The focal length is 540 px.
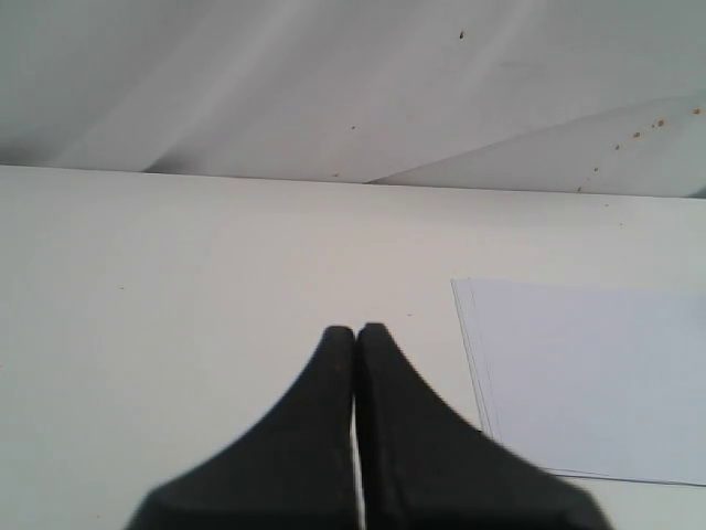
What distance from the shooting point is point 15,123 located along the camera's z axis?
604mm

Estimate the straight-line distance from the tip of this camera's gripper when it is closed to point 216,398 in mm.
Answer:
274

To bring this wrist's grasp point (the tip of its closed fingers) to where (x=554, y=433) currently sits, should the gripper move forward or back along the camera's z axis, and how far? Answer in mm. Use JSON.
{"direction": "forward", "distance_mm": 237}

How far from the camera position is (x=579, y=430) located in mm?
360

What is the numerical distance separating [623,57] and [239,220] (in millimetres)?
419

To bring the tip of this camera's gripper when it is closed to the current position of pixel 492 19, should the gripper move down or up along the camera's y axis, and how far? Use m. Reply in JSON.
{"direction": "up", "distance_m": 0.238}

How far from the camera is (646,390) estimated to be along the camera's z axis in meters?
0.39

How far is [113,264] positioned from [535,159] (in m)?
0.47

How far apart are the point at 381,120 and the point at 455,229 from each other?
5.63 inches

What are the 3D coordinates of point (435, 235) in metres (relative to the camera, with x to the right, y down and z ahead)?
(0.089, -0.005, 0.571)

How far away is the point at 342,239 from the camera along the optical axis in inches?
21.91

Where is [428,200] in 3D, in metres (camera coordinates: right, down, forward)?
(0.092, -0.048, 0.645)

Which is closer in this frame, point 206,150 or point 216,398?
point 216,398

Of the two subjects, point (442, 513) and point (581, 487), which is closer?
point (442, 513)

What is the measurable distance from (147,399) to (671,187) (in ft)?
2.05

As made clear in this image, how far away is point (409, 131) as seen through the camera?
0.60 meters

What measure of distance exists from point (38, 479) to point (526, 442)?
29.1cm

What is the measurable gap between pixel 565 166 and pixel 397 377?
24.09 inches

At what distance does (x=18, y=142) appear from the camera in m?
0.62

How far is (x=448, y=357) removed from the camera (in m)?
0.41

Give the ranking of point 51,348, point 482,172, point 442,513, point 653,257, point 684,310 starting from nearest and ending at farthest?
point 442,513
point 51,348
point 684,310
point 653,257
point 482,172

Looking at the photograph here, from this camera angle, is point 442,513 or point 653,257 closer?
point 442,513

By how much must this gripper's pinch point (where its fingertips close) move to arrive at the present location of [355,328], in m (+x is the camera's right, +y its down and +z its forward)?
(0.002, 0.034, 0.289)

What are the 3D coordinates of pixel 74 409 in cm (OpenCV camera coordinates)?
(-17.8, 10.8, 35.3)

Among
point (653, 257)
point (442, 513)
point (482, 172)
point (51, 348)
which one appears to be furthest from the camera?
point (482, 172)

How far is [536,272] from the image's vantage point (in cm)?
52.0

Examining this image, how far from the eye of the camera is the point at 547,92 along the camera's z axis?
0.57 metres
